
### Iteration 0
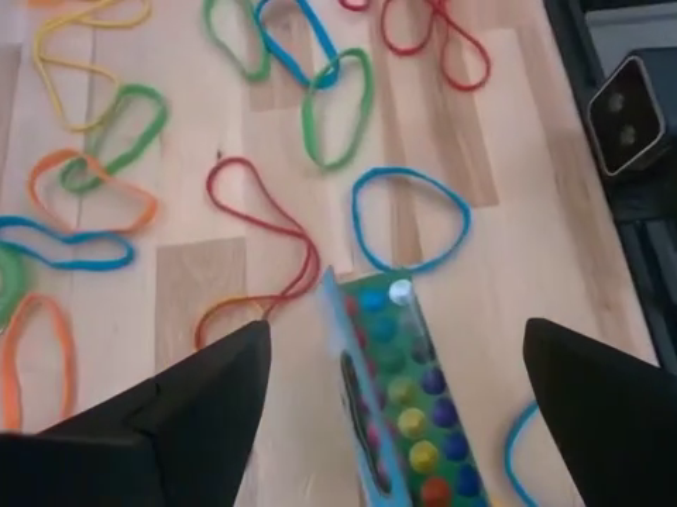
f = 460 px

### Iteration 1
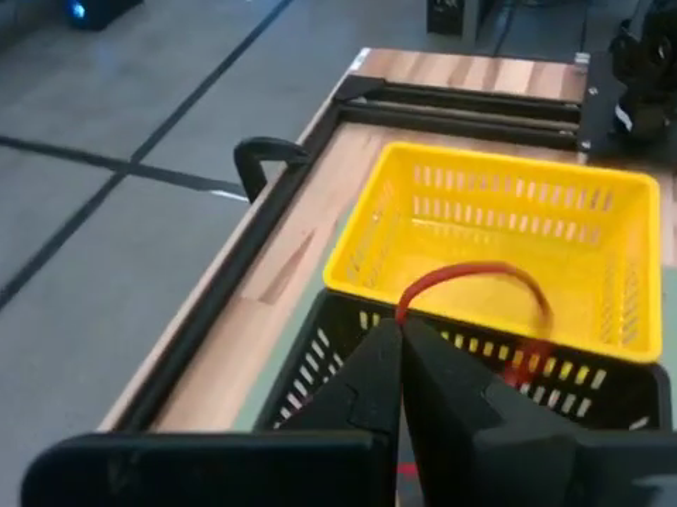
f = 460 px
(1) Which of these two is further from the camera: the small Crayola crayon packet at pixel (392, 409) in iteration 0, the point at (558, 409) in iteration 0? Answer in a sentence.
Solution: It would be the small Crayola crayon packet at pixel (392, 409) in iteration 0.
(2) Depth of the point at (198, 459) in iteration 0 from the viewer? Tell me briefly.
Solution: About 2.8 inches from the camera.
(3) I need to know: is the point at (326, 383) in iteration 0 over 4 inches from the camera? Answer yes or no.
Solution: yes
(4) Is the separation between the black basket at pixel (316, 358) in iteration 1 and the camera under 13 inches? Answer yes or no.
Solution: yes
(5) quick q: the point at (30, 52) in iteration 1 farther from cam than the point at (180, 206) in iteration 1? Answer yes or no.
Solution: yes
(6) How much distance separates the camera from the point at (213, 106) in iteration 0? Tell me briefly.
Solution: Estimated at 10.4 inches.
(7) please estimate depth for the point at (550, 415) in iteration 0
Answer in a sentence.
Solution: Its depth is about 3.6 inches.
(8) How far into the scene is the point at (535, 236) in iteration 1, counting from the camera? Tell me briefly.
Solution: Close to 11.1 inches.
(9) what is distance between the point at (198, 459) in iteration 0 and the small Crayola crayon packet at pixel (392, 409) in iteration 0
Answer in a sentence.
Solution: I get 2.1 inches.
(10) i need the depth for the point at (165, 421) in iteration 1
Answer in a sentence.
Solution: It's roughly 15.7 inches from the lens.
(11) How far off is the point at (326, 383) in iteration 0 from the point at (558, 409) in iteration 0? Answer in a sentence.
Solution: The distance is about 5.3 inches.
